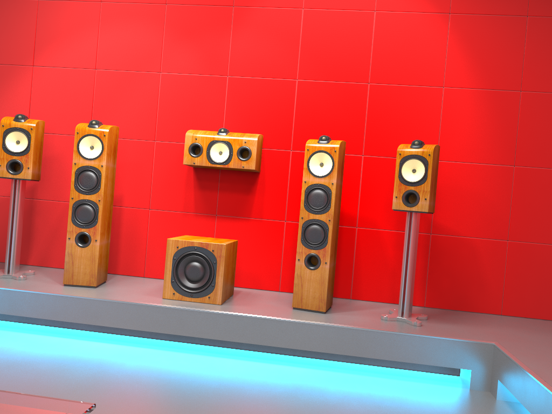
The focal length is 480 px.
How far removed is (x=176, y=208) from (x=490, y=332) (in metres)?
2.19

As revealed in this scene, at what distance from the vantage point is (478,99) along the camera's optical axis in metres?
3.21

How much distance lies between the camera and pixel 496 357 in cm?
240

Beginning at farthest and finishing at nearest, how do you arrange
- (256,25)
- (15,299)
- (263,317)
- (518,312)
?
(256,25)
(518,312)
(15,299)
(263,317)

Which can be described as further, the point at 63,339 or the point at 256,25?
the point at 256,25

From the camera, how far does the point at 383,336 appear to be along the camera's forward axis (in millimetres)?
2513

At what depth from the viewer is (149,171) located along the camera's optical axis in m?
3.49

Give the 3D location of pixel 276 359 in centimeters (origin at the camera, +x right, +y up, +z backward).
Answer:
(0, -85, -267)

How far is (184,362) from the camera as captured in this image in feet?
8.22

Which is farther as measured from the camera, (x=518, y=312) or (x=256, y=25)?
(x=256, y=25)

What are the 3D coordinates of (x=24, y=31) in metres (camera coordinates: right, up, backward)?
(-1.90, 1.33, -3.61)

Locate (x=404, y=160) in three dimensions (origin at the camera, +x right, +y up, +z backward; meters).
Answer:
(0.74, 0.27, -2.76)

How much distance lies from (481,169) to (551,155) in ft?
1.48

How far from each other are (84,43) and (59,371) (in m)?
2.41

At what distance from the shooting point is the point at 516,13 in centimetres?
319

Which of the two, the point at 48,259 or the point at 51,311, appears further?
the point at 48,259

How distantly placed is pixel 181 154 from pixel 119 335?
1.32 meters

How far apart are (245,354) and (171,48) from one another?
7.25 feet

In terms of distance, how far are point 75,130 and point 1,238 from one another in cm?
129

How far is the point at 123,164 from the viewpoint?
3515mm

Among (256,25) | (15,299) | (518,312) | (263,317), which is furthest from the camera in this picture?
(256,25)

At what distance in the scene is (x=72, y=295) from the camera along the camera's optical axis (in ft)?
8.96

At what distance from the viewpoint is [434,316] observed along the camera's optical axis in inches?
118
